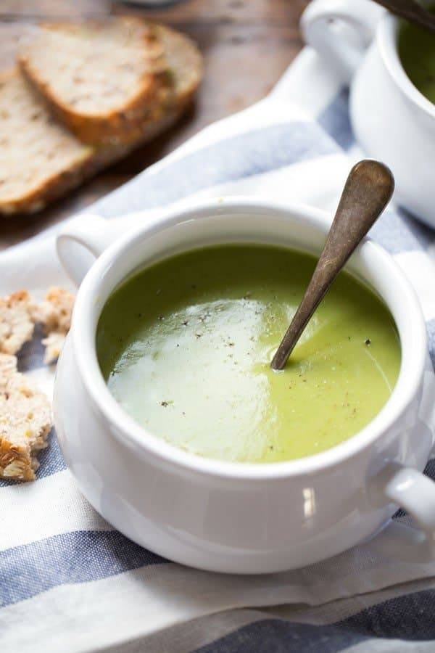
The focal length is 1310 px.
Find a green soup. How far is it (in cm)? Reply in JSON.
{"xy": [231, 347], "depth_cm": 48.7}
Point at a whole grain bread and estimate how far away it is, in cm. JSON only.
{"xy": [98, 75], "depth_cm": 73.9}
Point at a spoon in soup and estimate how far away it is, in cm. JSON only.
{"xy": [340, 241], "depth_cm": 49.3}
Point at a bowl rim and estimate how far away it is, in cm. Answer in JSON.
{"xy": [222, 466], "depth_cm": 43.1}
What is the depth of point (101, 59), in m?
0.750
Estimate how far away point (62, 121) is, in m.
0.729
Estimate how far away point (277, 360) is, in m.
0.481
